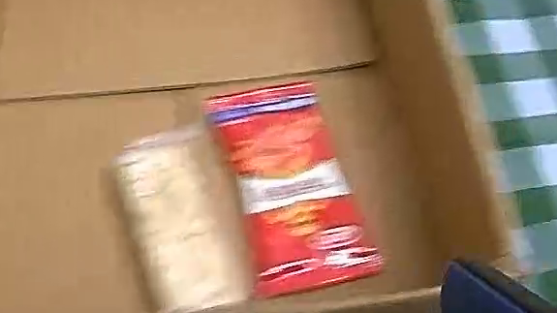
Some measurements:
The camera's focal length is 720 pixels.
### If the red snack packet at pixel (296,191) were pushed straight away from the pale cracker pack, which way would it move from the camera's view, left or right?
right

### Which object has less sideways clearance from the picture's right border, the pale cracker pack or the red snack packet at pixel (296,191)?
the red snack packet

